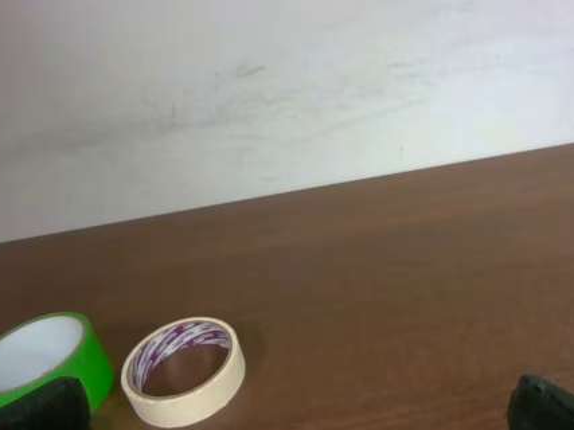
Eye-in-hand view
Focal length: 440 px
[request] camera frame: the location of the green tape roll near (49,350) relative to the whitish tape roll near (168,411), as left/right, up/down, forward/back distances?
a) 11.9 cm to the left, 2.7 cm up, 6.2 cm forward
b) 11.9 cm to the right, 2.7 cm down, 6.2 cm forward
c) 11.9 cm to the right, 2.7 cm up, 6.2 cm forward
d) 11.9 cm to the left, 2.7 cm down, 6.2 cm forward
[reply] a
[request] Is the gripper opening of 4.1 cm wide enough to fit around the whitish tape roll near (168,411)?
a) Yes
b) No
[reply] b
